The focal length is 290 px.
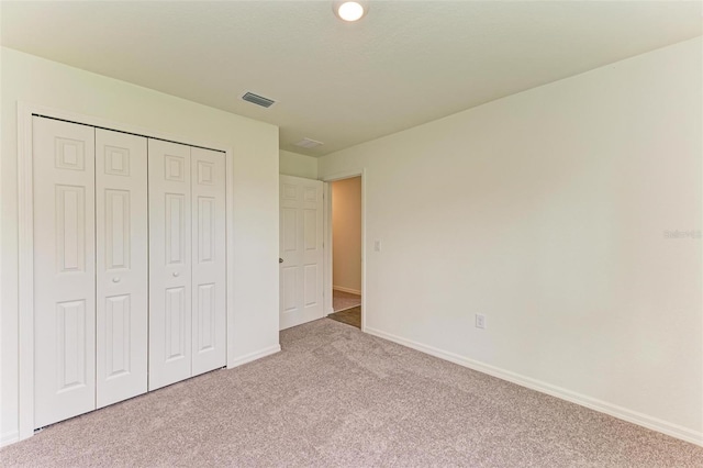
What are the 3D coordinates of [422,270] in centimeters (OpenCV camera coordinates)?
(74, 39, 303)

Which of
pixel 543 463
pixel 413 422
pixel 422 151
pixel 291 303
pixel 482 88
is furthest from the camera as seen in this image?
pixel 291 303

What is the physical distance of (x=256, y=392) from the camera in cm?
224

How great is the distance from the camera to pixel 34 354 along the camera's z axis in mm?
1805

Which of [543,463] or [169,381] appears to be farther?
[169,381]

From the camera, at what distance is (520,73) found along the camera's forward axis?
6.63 feet

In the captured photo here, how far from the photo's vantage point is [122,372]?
211 cm

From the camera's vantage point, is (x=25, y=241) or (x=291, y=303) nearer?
(x=25, y=241)

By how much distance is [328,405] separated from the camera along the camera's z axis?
6.76 ft

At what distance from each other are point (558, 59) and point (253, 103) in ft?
7.43

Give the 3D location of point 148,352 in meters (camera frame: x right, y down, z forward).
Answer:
(-1.57, 0.91, 2.23)

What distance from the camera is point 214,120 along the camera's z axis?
2.58 m

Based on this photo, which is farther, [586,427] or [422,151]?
[422,151]

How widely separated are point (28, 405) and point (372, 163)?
3.42m

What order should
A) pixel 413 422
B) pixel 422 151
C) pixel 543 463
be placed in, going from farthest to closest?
pixel 422 151 > pixel 413 422 > pixel 543 463

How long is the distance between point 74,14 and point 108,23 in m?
0.14

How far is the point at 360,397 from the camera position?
2166mm

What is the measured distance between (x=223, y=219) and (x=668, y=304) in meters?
3.27

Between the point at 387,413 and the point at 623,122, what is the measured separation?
2.50 metres

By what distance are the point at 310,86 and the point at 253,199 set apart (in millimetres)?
1196

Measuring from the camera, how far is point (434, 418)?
193 cm

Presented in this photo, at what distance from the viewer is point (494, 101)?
96.9 inches

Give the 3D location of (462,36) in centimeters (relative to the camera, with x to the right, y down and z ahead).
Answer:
(63, -111, 163)
